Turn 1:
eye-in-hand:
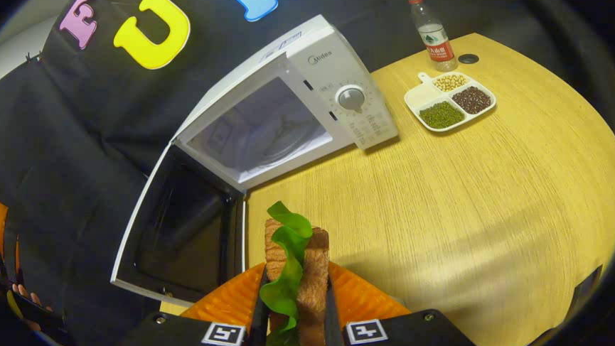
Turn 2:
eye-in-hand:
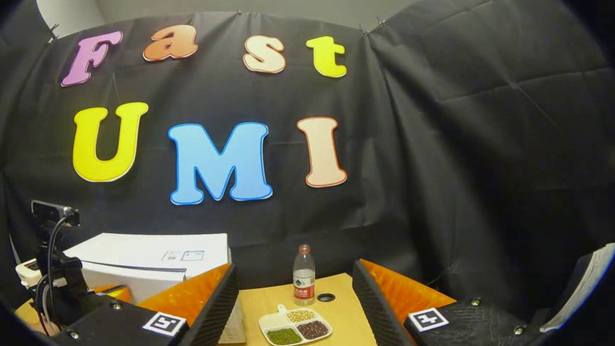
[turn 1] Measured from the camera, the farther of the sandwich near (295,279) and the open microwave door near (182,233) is the open microwave door.
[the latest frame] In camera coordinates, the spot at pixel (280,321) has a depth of 45.1 cm.
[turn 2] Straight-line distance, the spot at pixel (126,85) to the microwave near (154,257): 70.8 cm.
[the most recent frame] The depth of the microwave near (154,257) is 35.9 cm.
